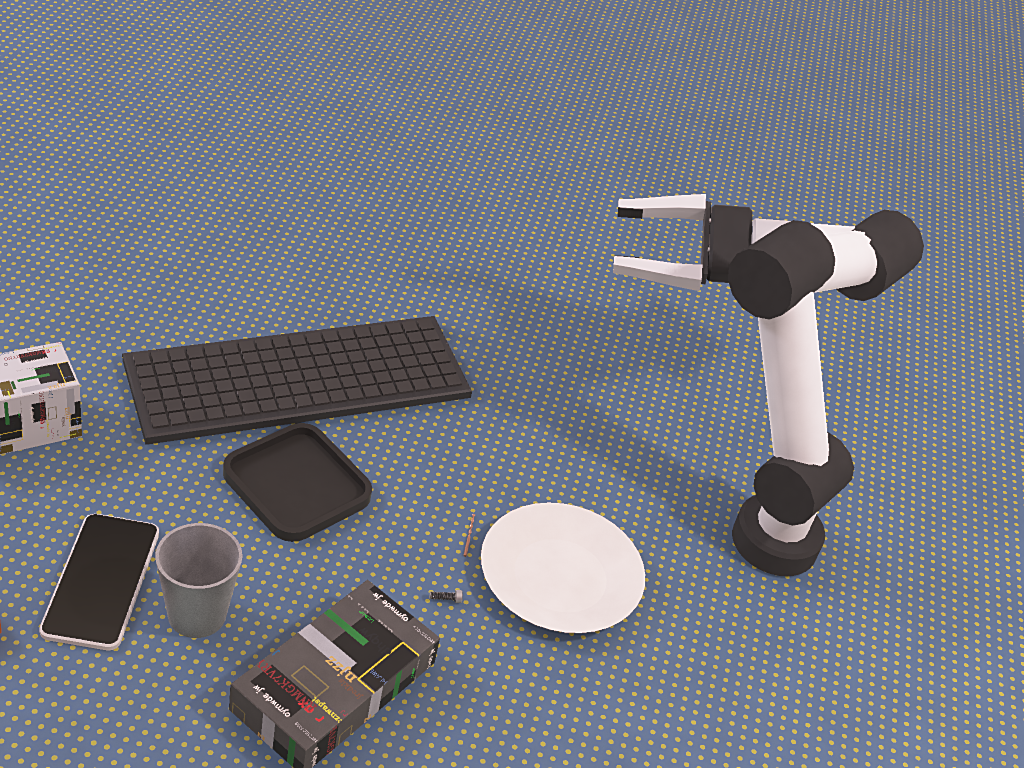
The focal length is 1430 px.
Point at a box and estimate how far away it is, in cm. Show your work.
Pixel: (333, 675)
Opposite edges: (259, 736), (405, 611)
Apparent size = sqrt((405 - 259)^2 + (736 - 611)^2) = 192 px
Real size ≈ 17.4 cm
Depth = focal length * real size / apparent size = 1430 * 17.4 / 192 = 129.6 cm
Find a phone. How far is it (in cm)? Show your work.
Pixel: (100, 582)
Opposite edges: (63, 569), (137, 595)
Apparent size = sqrt((137 - 63)^2 + (595 - 569)^2) = 78 px
Real size ≈ 7.4 cm
Depth = focal length * real size / apparent size = 1430 * 7.4 / 78 = 135.7 cm
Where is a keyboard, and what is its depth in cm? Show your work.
Pixel: (291, 378)
Opposite edges: (133, 399), (452, 353)
Apparent size = sqrt((452 - 133)^2 + (399 - 353)^2) = 322 px
Real size ≈ 35.6 cm
Depth = focal length * real size / apparent size = 1430 * 35.6 / 322 = 158.1 cm
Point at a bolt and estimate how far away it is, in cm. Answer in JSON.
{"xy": [447, 596], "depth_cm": 137.6}
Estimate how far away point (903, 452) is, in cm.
165.4
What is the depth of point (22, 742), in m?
1.196
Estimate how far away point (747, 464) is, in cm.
159.4
